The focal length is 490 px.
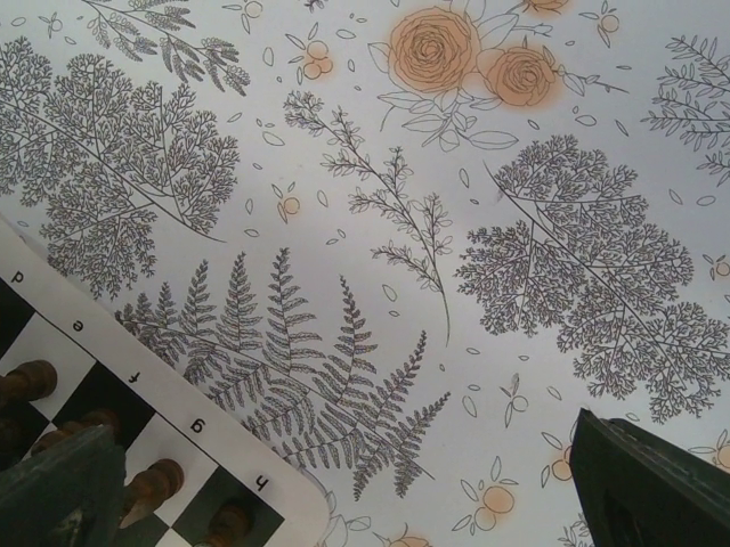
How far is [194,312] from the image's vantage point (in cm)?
22.0

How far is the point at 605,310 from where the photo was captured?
0.687 ft

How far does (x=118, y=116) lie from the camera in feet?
0.743

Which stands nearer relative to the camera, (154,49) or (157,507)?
(157,507)

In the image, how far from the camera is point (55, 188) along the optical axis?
227mm

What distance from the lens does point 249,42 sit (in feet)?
0.735

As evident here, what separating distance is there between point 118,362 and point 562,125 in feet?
0.737

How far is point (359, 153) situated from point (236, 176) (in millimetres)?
57

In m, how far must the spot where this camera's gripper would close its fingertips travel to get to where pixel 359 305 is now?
0.123

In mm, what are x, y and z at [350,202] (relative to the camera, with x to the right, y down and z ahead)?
(-7, -32, 218)

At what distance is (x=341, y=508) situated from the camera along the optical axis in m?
0.212

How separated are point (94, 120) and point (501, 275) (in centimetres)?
20.2

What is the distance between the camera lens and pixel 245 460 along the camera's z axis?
0.214 m

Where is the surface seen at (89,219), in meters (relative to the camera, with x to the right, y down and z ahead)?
(-0.130, -0.025, 0.225)

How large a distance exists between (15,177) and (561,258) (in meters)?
0.256

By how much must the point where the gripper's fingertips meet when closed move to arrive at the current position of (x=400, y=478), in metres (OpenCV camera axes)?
(0.017, 0.054, 0.116)

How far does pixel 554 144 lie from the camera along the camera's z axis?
0.214m

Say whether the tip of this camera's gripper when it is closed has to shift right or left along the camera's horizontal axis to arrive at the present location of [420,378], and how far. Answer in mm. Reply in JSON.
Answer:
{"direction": "right", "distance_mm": 25}

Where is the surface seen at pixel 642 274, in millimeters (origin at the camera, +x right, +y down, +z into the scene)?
(117, 0, 209)

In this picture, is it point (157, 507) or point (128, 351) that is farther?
point (128, 351)

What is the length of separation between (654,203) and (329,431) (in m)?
0.170

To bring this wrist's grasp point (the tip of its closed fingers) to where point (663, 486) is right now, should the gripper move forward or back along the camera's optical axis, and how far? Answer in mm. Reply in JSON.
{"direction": "back", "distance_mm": 22}

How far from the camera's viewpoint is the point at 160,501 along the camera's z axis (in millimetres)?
199

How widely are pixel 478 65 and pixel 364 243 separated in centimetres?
9.3

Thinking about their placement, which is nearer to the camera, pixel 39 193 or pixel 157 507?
pixel 157 507
